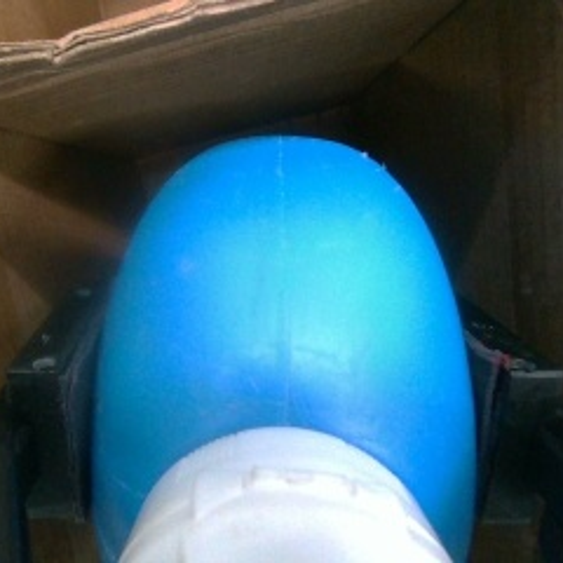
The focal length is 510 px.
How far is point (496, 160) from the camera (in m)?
0.099
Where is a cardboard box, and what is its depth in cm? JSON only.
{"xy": [500, 78], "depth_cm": 9.1}
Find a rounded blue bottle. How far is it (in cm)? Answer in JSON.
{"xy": [282, 324], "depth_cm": 6.8}
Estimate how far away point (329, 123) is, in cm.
20.0
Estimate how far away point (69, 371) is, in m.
0.070
